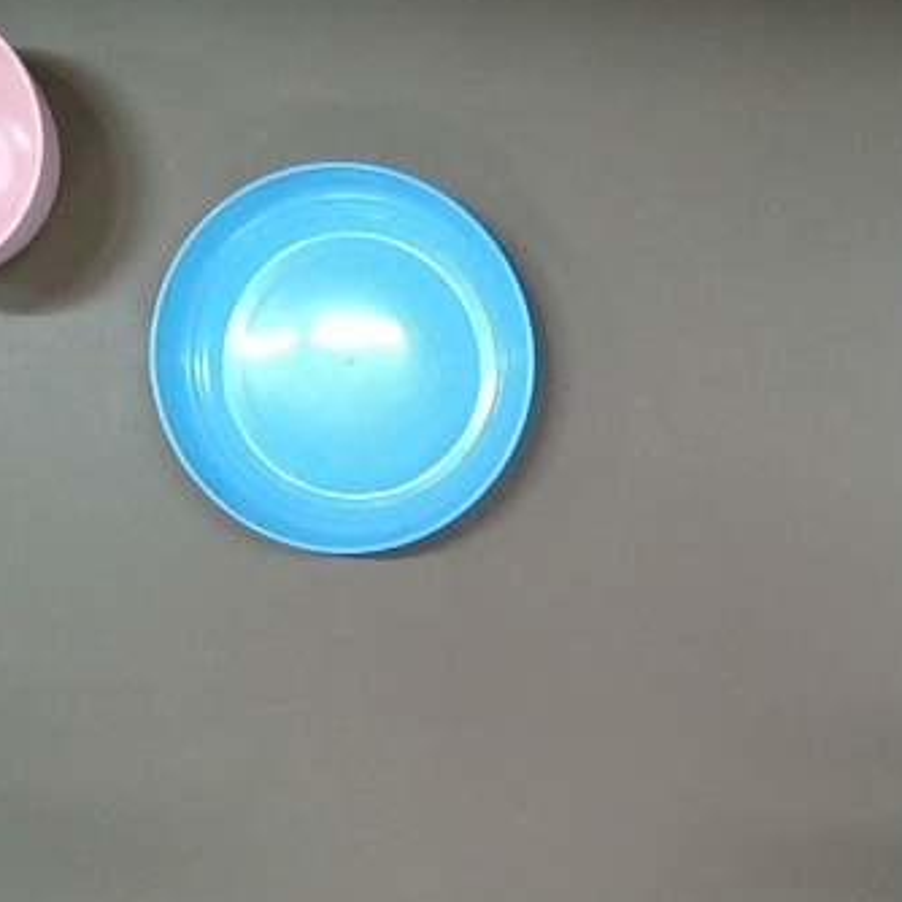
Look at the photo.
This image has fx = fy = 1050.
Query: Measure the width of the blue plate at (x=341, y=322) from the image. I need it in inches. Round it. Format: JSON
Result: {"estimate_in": 8}
